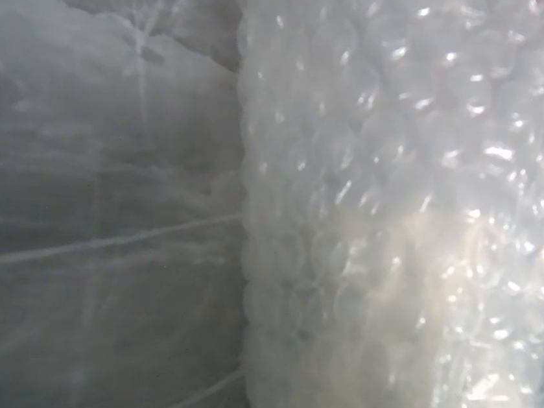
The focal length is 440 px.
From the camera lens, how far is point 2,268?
93 mm

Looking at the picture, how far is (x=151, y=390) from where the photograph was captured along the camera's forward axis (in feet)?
0.334

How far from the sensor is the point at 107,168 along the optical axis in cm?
10.4

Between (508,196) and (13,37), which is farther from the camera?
(13,37)

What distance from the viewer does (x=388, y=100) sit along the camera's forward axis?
0.074m

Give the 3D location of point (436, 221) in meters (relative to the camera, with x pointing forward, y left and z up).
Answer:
(0.069, -0.027, -0.003)

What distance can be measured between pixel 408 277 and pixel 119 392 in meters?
0.066

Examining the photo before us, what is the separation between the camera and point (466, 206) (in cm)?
7.0

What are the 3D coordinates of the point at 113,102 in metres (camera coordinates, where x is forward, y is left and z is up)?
(0.106, 0.031, 0.019)

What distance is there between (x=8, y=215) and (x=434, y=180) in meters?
0.077

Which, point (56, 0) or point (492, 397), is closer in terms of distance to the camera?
point (492, 397)

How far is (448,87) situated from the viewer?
0.073 m

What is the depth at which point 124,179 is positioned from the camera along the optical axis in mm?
105

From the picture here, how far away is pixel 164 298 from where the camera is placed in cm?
10.6

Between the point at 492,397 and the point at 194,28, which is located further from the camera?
the point at 194,28

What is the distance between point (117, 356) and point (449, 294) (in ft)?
0.230

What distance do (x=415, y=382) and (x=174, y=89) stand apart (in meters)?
0.081

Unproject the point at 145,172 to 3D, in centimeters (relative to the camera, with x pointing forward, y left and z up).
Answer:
(10.7, 2.6, 0.6)

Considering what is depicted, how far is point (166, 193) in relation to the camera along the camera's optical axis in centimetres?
10.9

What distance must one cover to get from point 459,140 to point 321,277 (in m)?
0.034

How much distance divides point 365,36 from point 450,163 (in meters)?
0.025
